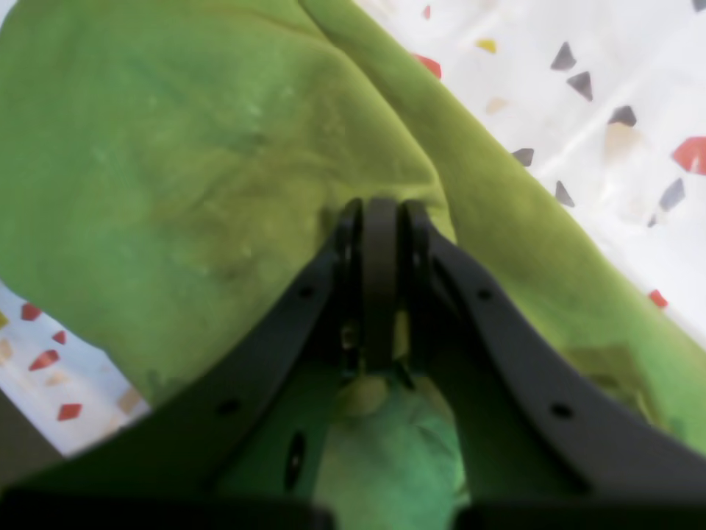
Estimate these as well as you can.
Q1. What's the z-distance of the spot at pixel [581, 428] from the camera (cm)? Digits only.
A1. 5.1

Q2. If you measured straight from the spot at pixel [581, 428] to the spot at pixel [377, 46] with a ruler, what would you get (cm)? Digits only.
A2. 12.4

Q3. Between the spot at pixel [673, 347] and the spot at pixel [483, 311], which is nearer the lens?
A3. spot at pixel [483, 311]

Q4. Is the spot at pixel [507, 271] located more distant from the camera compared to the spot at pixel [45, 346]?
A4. no

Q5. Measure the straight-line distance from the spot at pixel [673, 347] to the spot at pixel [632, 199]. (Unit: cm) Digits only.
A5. 4.8

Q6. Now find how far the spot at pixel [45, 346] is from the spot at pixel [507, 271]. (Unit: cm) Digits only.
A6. 21.4

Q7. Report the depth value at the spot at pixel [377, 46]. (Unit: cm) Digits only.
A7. 13.0

